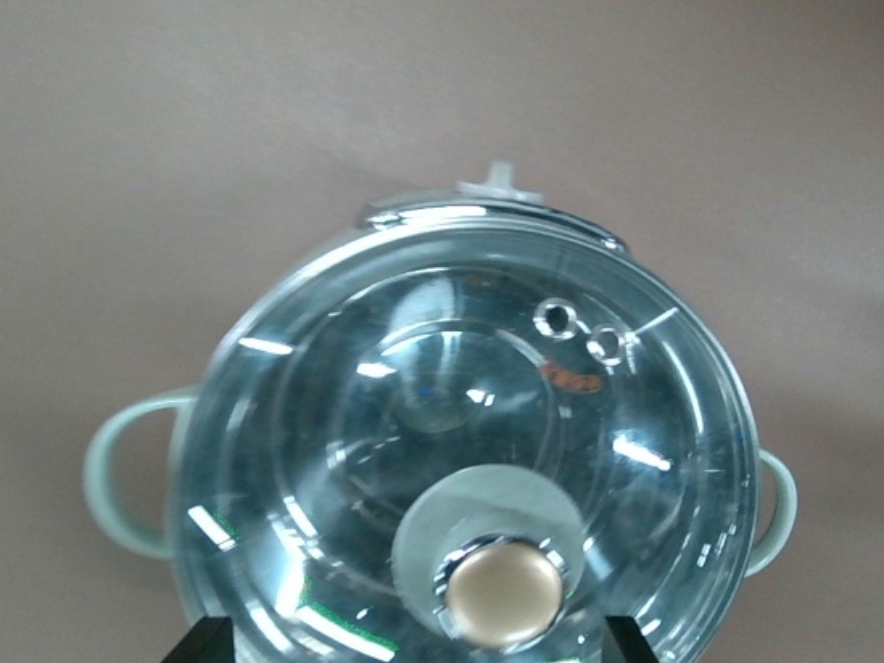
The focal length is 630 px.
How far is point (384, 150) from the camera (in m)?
0.342
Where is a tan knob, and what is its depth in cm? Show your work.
Pixel: (506, 591)
Edges: (447, 610), (561, 579)
Size in the image = sqrt((561 - 447)^2 + (610 - 579)^2) = 118 px
Actual size: about 3.7 cm
Depth = focal length * actual size / size in the image = 630 * 3.7 / 118 = 19.8 cm
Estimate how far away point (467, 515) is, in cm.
20.3
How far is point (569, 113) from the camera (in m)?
0.349
